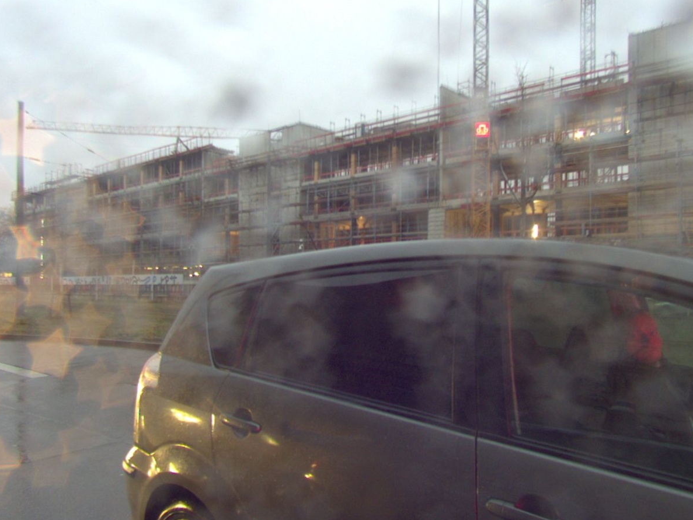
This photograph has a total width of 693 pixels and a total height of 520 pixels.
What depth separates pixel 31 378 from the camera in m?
8.76

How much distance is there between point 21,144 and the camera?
27355 mm

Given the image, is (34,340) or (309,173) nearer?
(34,340)

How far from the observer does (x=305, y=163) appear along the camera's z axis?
219ft

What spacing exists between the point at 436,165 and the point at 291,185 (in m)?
19.6

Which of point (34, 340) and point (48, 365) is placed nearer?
point (48, 365)

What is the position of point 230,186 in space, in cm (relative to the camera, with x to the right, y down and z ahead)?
(-1496, -918, 7531)

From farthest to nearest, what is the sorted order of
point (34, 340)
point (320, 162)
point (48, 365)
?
point (320, 162), point (34, 340), point (48, 365)

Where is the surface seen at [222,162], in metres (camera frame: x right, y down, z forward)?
(-15.84, -12.13, 74.77)

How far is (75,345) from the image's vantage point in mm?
13111

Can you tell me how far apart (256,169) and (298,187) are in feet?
21.9

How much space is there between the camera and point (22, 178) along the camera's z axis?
89.5 ft

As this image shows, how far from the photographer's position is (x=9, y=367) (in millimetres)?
9869

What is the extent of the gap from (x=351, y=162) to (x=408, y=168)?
7423mm

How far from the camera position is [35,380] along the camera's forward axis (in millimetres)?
8780

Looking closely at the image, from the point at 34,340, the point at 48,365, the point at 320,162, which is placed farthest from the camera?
the point at 320,162

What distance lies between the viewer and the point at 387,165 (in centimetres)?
6370

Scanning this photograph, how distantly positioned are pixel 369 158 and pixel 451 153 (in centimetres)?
1304

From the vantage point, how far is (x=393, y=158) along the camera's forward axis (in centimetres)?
5707

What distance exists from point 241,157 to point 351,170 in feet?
62.0

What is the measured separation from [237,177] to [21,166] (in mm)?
48828

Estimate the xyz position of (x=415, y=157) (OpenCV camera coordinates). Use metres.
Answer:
(7.73, -11.05, 64.91)
